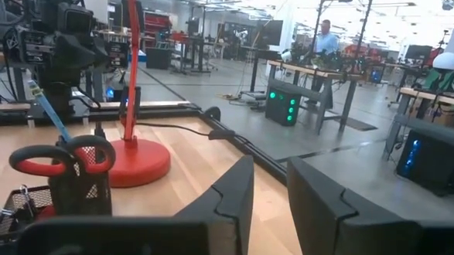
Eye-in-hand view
1. Robot, is the light-blue pen under 0.5 m from your finger tips? Write 1 for yes and 0 for no.
1
